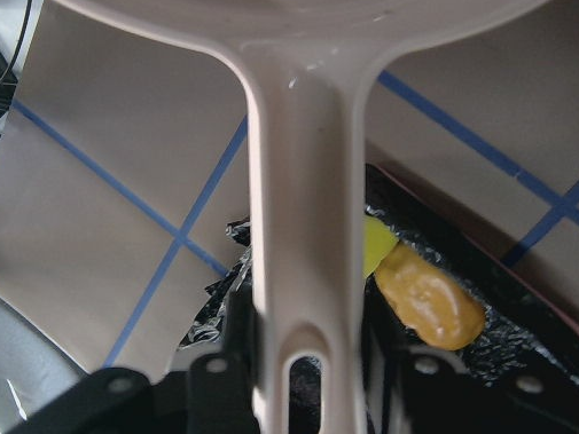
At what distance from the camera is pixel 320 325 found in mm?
142

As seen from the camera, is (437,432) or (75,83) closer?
(437,432)

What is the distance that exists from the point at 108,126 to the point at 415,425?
47.8cm

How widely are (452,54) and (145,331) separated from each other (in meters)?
0.401

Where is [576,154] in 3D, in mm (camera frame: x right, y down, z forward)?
(200, -44, 378)

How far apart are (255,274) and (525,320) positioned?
0.297 metres

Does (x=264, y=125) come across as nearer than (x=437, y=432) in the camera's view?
No

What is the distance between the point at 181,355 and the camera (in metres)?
0.116

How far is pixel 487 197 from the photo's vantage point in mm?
405

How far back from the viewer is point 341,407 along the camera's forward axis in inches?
5.67

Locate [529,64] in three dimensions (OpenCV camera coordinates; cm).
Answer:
(16.7, -10.6, 37.4)

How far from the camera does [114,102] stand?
0.499 m

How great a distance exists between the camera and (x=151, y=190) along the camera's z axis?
0.509 meters

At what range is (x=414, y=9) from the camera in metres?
0.153

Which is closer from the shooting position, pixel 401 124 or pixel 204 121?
pixel 401 124

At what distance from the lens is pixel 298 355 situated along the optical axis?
14.2 cm

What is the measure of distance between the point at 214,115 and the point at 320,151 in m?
0.343

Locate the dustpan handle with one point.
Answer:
[302, 228]
